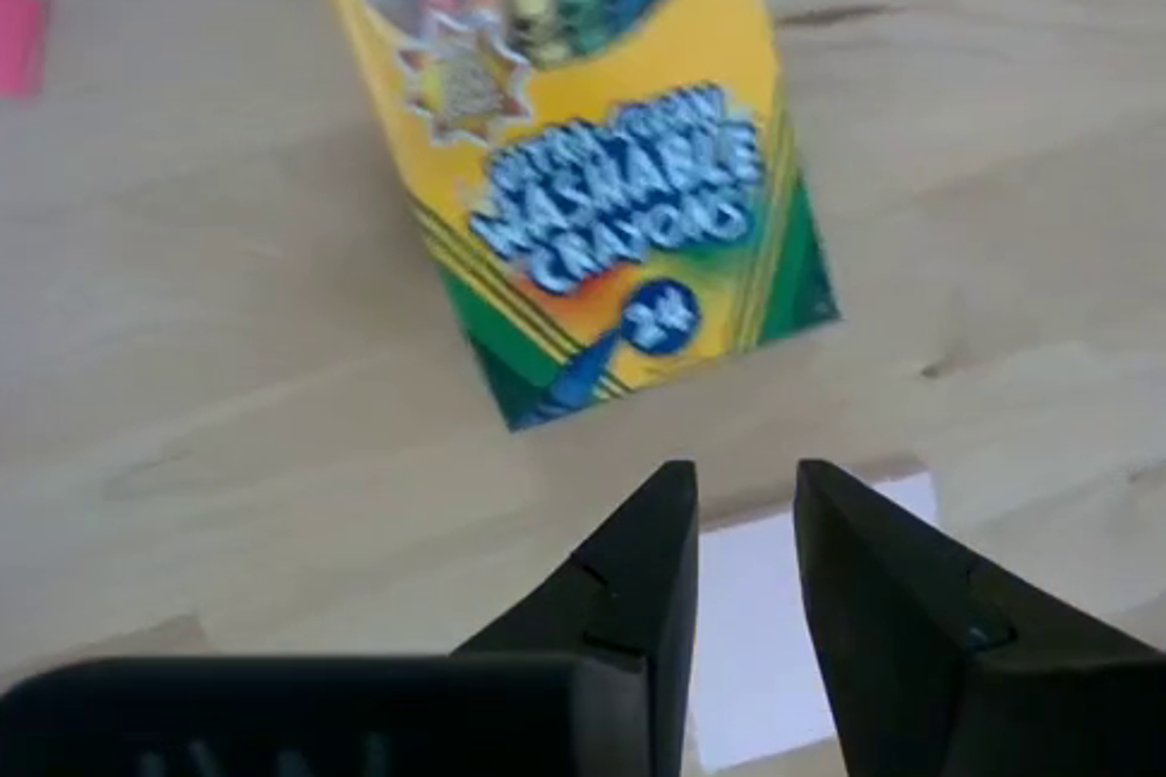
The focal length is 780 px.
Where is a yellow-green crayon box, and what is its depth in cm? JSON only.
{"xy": [567, 53], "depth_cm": 13.0}
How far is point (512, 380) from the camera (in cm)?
14.2
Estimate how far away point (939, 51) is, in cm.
17.2
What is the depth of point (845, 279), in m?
0.184
